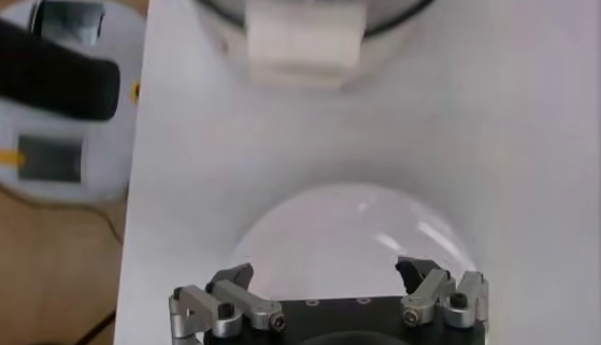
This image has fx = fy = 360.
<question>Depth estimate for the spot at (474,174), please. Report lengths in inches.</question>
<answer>I'd say 17.5 inches.</answer>
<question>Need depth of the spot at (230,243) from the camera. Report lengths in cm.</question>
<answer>It's 41.9 centimeters away.</answer>
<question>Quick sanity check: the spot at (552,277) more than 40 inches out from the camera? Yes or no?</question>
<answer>No.</answer>
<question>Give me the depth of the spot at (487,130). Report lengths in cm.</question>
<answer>45.3 centimeters or so.</answer>
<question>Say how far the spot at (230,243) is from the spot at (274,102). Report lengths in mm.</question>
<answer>180 millimeters or so.</answer>
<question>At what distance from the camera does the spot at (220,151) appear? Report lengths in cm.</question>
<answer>It's 43.3 centimeters away.</answer>
